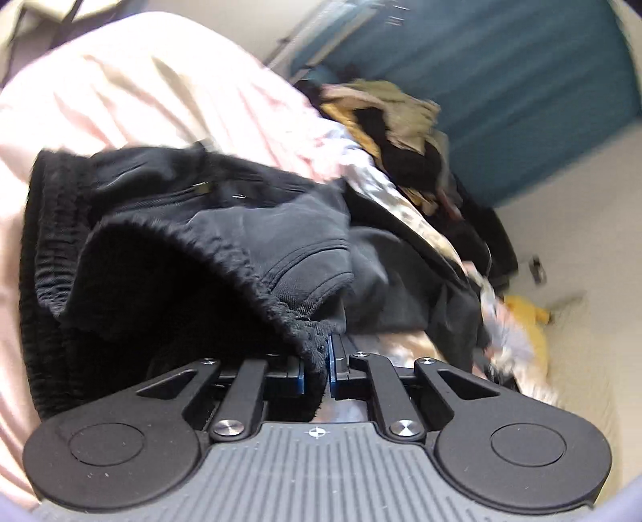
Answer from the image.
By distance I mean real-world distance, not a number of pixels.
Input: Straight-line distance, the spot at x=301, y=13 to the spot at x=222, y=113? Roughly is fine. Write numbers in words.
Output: one hundred twenty-eight centimetres
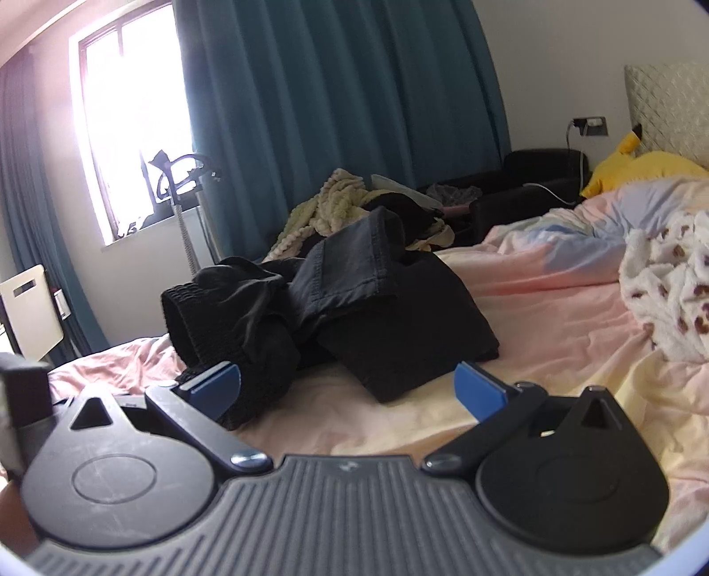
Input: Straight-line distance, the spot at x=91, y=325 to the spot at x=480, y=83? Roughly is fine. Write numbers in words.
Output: two hundred sixty-four centimetres
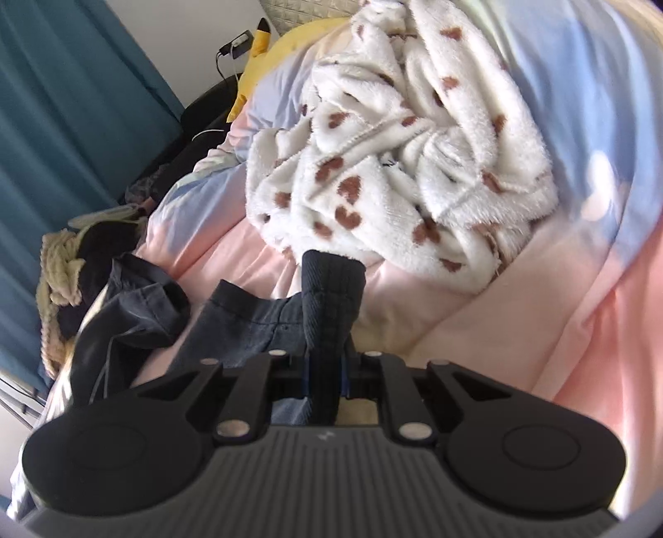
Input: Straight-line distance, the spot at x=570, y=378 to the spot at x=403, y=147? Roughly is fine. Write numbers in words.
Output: twenty centimetres
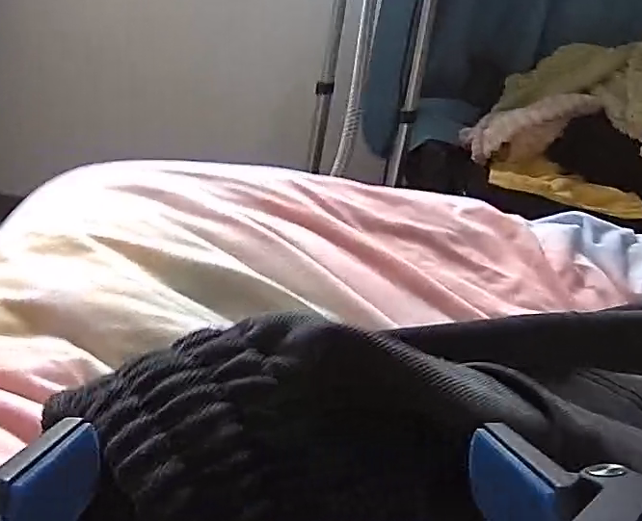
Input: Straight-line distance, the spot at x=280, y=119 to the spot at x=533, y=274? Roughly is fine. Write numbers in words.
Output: one hundred twenty-one centimetres
